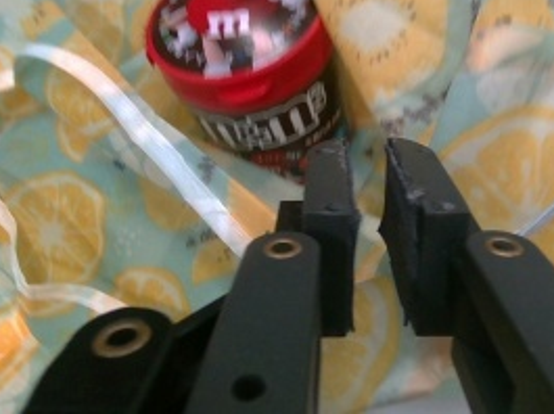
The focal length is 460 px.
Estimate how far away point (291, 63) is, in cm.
14.2
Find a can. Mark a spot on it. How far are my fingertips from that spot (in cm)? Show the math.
Where the fingertips would meet: pixel (375, 189), depth ≈ 11.2 cm
Can: pixel (243, 55), depth ≈ 14.0 cm
Ahead = object depth − fingertip depth = 14.0 − 11.2 = 2.8 cm
Right of the fingertips ≈ -3.9 cm
Down from the fingertips ≈ -4.0 cm
Distance = √(ahead² + right² + down²) = √(2.8² + (-3.9)² + (-4.0)²) = 6.2 cm
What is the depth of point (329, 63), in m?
0.156
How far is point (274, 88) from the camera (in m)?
0.145
